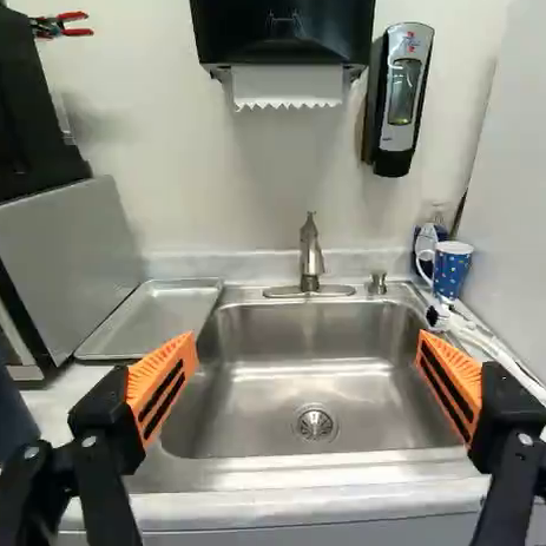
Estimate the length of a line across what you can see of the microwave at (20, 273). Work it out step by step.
Actual size ≈ 27.8 cm
Edges: (6, 203), (43, 379)
Size in pixels = √((43 − 6)² + (379 − 203)²) = 180 px
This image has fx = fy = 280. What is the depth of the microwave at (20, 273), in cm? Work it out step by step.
Depth = focal length × actual size / size in pixels = 280 × 27.8 / 180 = 43.2 cm
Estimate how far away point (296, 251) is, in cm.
79.6
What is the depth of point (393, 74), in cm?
53.1
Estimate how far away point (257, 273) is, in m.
0.797
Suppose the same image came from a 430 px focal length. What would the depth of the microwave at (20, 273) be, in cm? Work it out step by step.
Depth = focal length × actual size / size in pixels = 430 × 27.8 / 180 = 66.4 cm
